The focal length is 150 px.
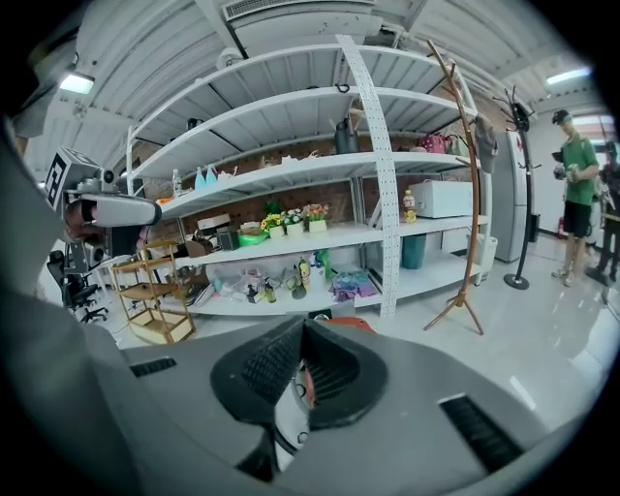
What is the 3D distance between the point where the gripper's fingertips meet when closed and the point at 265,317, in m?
1.190

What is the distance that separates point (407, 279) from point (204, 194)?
150.6cm

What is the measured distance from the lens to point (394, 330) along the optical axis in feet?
2.574

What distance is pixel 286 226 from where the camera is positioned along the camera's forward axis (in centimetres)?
110.8

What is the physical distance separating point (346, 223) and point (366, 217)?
273 mm

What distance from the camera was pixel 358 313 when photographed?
1015 mm

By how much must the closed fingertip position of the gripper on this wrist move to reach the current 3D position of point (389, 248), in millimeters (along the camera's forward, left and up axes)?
(683, -479, 51)

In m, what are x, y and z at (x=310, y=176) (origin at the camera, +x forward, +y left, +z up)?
(1.028, -0.012, 0.533)

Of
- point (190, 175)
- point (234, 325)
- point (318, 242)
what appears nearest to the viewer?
point (318, 242)

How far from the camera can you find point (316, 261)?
103.8 cm

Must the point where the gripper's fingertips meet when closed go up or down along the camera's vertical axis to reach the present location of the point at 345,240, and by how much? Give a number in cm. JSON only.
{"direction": "up", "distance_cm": 9.4}

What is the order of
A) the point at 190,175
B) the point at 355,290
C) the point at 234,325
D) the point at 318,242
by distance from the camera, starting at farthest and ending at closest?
the point at 190,175
the point at 234,325
the point at 355,290
the point at 318,242

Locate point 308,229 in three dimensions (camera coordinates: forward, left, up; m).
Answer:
(1.165, 0.002, 0.153)

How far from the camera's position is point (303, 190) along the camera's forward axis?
1340 millimetres

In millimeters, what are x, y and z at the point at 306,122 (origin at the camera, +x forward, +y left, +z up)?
(882, 16, 923)

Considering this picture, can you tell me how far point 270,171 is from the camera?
0.702 m

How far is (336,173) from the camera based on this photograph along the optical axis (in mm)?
1030

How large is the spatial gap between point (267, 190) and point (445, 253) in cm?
192.8

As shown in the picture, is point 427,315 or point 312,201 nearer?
point 427,315

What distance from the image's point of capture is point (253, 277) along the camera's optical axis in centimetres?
131.4

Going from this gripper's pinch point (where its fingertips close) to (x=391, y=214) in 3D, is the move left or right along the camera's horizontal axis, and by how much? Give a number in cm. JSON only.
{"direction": "right", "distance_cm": 46.6}

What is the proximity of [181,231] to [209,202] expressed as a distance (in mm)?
713

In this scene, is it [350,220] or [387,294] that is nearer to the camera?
[387,294]

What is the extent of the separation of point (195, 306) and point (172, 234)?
1.126m

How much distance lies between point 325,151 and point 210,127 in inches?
38.25

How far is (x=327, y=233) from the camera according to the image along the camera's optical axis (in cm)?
94.3

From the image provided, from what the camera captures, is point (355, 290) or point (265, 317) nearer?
point (355, 290)
